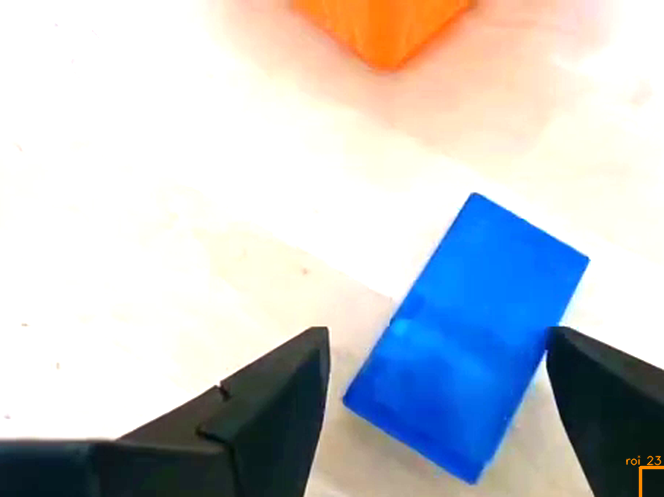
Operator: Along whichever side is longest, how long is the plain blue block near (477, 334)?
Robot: close to 61 mm
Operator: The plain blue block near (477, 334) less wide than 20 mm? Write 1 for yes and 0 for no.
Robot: 0
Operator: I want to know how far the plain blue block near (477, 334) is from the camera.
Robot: Looks like 110 mm.
